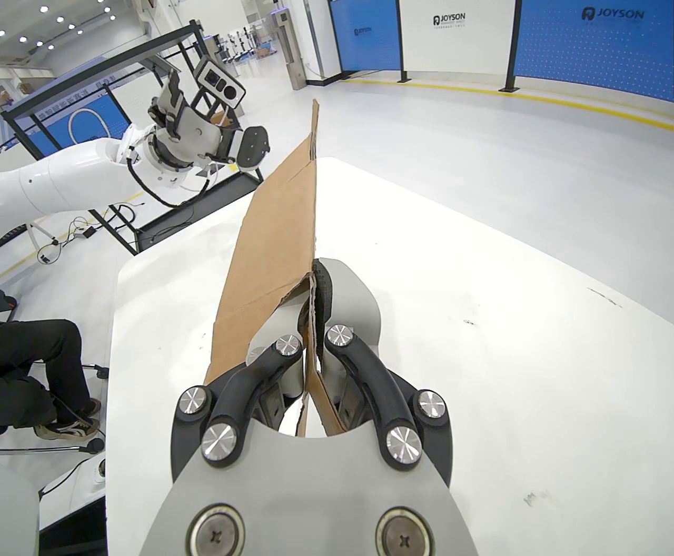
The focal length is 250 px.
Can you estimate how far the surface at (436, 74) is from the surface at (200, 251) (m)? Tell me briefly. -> Approximately 3.39 m.
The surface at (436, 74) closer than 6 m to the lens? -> Yes
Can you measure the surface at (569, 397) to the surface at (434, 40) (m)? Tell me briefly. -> roughly 3.42 m
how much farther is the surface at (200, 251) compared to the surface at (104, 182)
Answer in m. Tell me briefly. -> 0.18 m, approximately.
